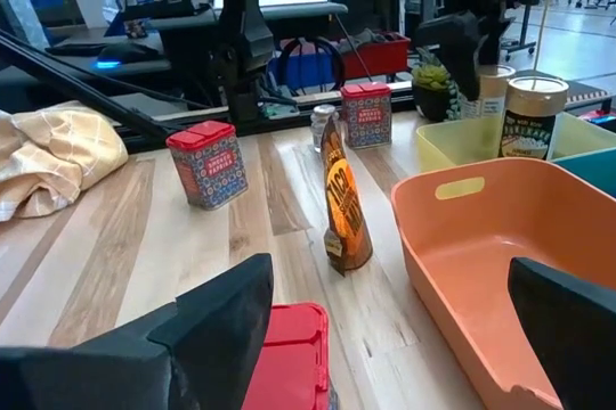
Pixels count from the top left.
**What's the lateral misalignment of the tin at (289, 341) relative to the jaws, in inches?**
1.6 inches to the left

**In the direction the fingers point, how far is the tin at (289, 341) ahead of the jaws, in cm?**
3.7 centimetres

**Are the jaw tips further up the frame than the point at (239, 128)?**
no

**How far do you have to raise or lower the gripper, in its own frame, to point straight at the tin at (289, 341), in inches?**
2.3 inches down

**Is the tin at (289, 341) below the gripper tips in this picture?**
yes

